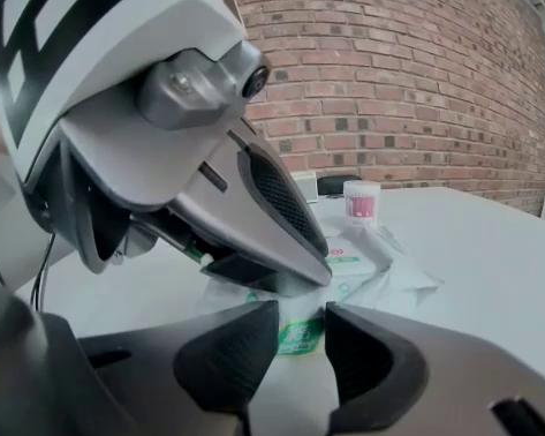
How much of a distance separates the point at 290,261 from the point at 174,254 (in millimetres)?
257

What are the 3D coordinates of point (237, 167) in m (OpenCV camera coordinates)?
(-0.017, -0.024, 0.084)

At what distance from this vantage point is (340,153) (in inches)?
20.86

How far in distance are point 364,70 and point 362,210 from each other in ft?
1.812

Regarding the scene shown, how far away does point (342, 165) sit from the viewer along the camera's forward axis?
1.775ft

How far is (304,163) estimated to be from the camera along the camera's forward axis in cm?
55.4

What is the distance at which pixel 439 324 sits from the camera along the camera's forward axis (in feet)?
0.269

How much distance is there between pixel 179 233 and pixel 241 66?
83 millimetres

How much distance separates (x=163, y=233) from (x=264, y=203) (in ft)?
0.166

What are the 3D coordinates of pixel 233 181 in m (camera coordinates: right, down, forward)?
(-0.018, -0.016, 0.077)

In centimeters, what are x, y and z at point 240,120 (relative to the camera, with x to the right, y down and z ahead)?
(-2.3, -6.3, 10.7)

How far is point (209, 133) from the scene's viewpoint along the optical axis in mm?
72

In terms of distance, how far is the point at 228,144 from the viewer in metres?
0.086

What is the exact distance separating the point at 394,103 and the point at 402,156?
19.5 centimetres

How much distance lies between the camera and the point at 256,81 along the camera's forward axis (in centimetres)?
8.0

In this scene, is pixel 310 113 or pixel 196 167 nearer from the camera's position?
pixel 196 167

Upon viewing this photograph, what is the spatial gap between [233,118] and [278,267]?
8.9 cm

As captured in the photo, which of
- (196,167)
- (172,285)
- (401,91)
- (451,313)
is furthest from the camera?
(401,91)

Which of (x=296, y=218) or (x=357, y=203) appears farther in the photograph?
(x=357, y=203)

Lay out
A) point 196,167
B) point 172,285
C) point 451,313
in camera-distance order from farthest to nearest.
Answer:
point 172,285 → point 451,313 → point 196,167

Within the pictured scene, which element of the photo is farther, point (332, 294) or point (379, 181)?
point (379, 181)

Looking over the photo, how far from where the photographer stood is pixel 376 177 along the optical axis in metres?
0.538

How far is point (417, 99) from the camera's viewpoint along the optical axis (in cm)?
42.3
